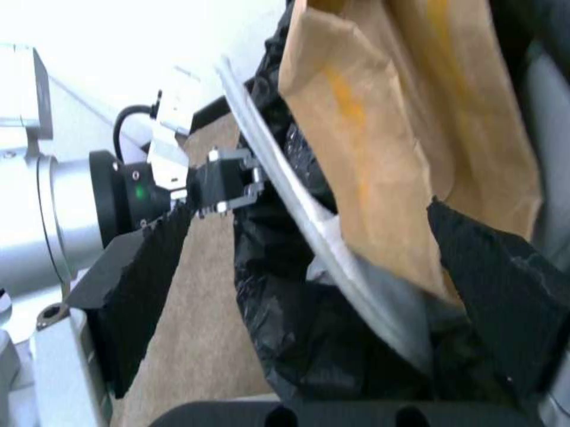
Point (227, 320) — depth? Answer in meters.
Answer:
Roughly 0.681m
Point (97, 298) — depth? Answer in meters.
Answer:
Roughly 0.070m
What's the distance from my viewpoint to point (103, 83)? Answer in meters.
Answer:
Roughly 0.895m
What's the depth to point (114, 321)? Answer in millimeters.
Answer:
Roughly 71mm
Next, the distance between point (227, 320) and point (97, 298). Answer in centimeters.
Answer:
Roughly 64.2cm
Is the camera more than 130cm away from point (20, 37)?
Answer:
No
